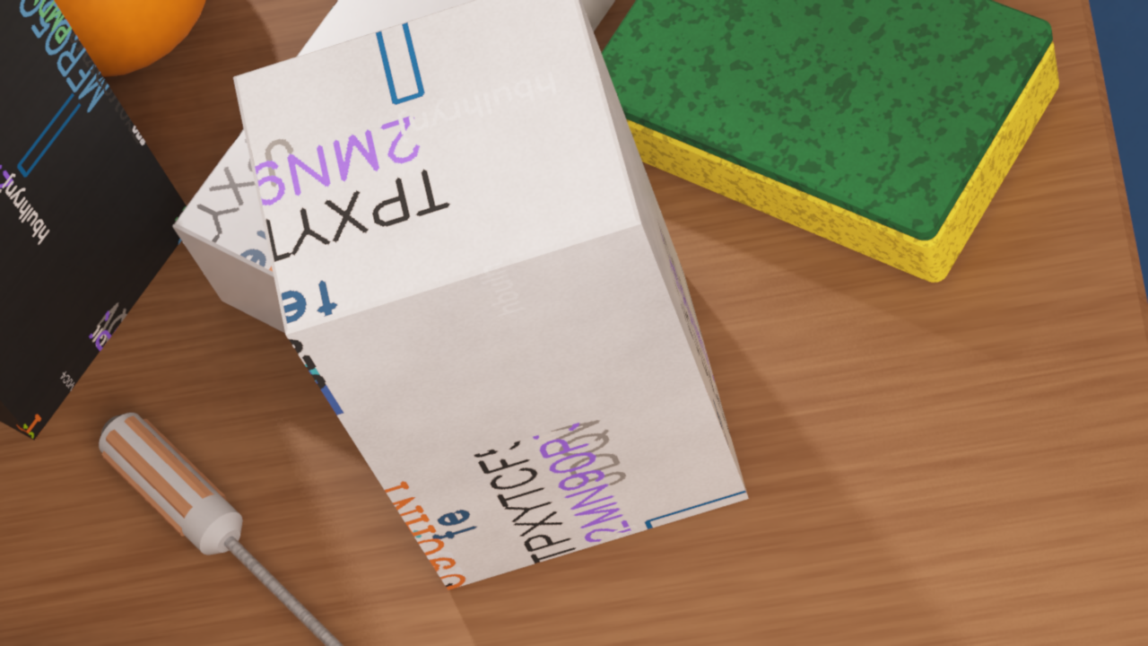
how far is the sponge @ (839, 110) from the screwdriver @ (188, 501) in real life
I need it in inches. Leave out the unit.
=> 7.1
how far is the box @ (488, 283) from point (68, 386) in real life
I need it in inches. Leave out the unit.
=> 7.6
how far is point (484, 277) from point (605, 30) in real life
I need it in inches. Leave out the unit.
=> 7.6
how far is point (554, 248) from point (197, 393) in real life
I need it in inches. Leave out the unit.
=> 7.2
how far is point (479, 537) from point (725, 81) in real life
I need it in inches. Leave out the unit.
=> 5.0
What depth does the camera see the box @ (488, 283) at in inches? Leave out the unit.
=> 23.5
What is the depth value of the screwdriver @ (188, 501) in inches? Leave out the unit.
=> 28.3
